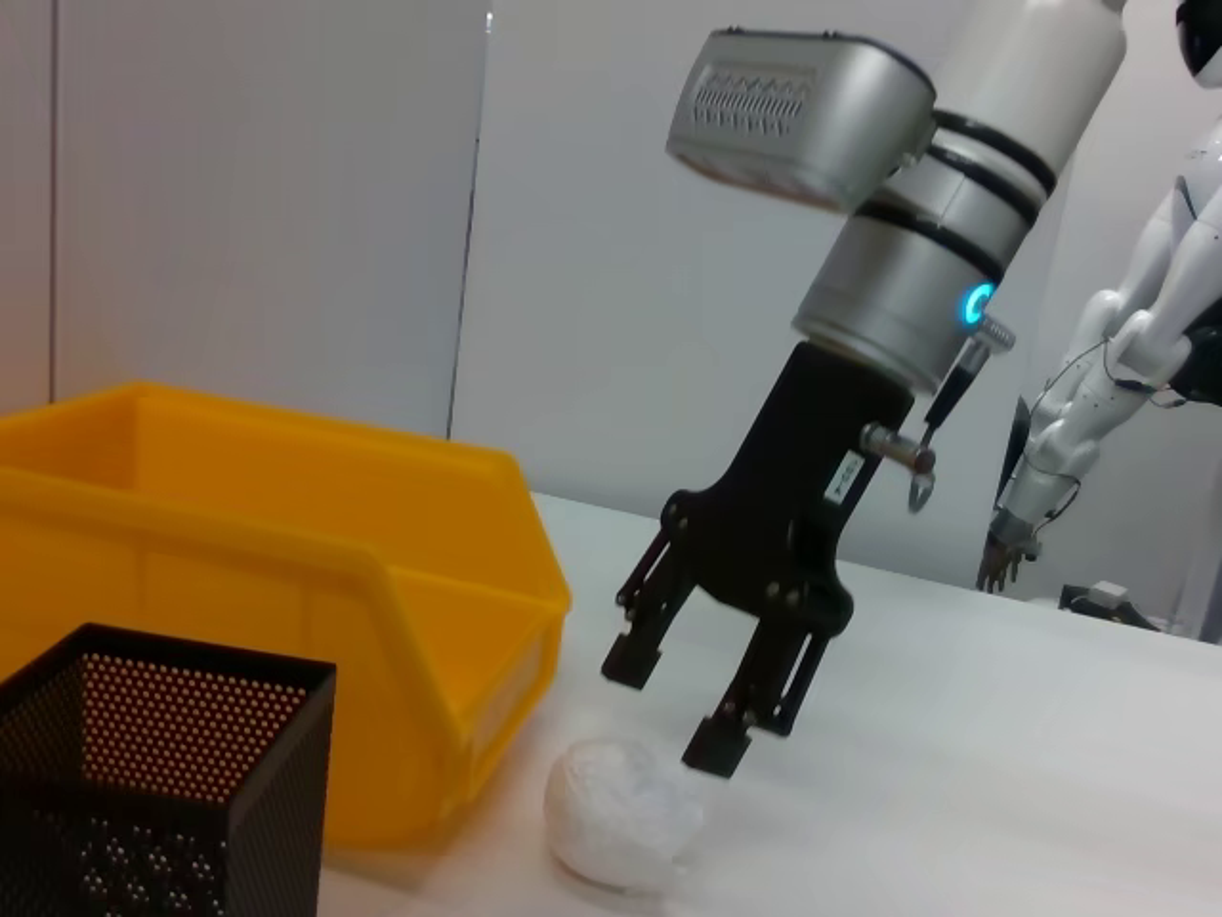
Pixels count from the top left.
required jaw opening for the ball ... 0.055 m
